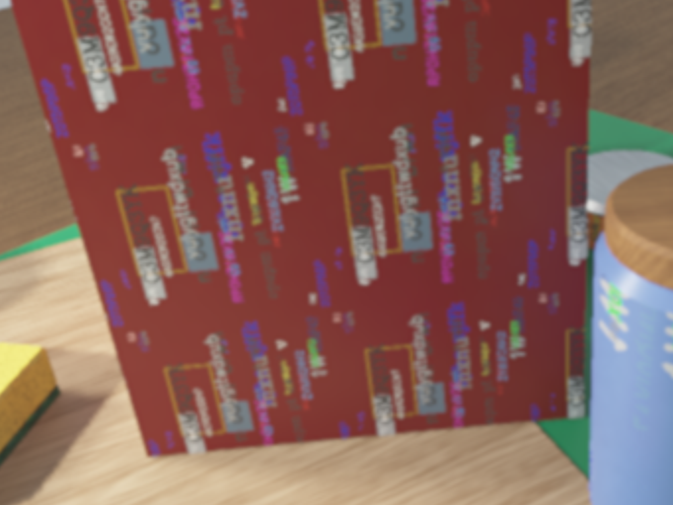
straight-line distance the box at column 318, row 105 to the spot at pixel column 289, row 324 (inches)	4.0
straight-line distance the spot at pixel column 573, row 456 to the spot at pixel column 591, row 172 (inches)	8.3
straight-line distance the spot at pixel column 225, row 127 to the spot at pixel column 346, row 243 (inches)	2.7
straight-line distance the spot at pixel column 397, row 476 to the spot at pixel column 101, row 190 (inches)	6.9
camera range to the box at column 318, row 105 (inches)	12.6
